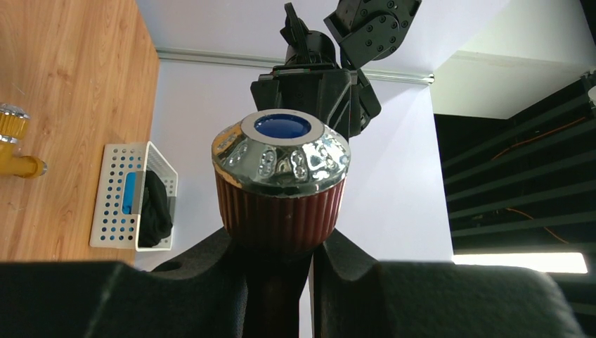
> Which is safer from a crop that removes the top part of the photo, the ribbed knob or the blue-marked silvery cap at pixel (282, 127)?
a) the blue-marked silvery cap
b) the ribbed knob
b)
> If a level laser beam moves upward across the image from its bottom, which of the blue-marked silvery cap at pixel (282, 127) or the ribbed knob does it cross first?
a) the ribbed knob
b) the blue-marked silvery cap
a)
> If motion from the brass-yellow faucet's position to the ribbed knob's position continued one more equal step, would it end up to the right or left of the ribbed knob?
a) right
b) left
a)
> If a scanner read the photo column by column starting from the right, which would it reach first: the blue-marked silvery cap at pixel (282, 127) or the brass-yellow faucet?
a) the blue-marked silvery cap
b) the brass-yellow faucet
a)
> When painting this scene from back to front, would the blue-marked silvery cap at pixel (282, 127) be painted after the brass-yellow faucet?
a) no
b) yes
b)
